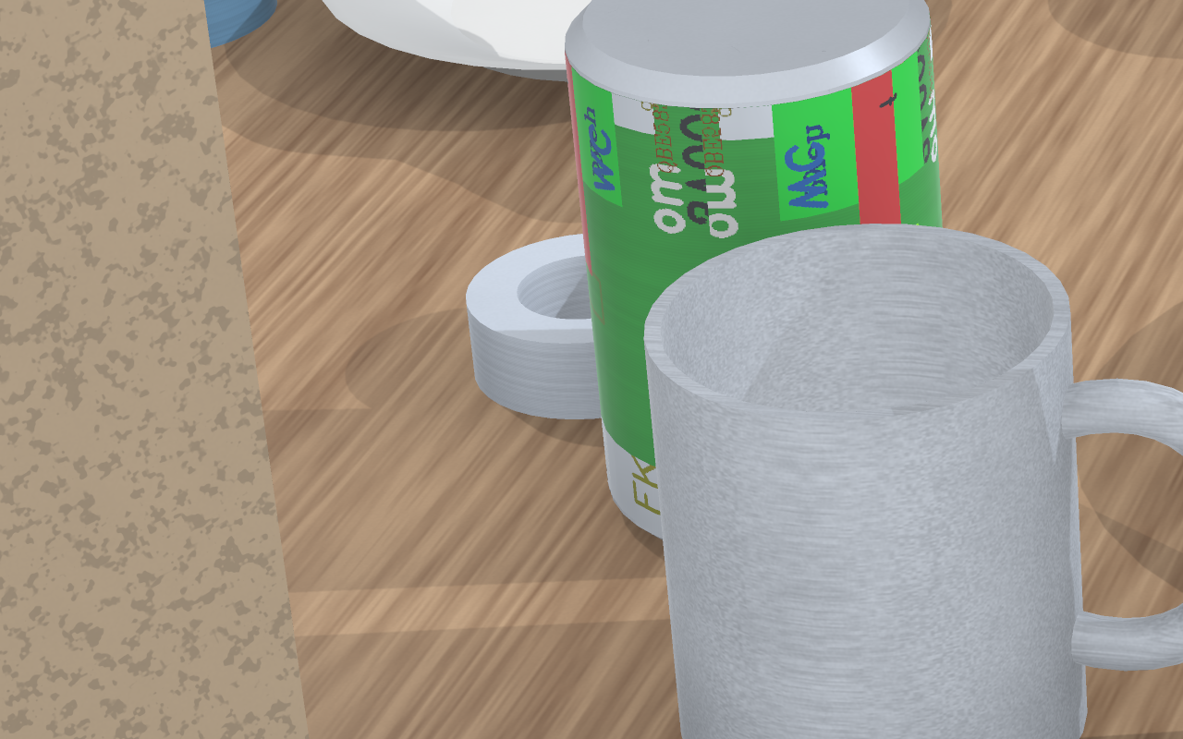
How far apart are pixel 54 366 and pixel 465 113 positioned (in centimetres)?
38.1

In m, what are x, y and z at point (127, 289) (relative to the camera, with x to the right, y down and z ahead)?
(-0.079, -0.014, 0.725)

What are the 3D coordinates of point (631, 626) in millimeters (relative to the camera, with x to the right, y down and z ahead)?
(8, 52, 862)

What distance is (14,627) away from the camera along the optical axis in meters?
0.740

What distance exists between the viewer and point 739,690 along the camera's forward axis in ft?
2.588

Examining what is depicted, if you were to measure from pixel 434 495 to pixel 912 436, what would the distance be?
189 mm

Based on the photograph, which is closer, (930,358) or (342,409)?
(930,358)

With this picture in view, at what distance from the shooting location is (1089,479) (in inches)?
35.37

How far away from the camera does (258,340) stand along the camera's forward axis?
3.251 feet

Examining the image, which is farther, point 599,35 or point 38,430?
point 599,35

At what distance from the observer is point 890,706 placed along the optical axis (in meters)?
0.778

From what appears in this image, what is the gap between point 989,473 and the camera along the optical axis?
76.2 centimetres

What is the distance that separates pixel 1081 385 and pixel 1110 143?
27.6 cm

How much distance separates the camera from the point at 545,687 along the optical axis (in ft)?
2.770

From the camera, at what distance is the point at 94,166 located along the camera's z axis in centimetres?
71.3

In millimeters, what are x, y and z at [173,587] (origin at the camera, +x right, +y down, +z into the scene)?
(-74, 38, 752)

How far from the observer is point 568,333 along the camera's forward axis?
0.938 m

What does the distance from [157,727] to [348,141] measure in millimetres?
347

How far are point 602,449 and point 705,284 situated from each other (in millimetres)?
127

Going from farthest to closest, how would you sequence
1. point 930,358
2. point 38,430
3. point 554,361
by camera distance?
1. point 554,361
2. point 930,358
3. point 38,430

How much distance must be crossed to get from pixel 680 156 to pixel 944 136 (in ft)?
0.762

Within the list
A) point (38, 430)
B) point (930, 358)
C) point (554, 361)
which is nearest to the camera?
point (38, 430)
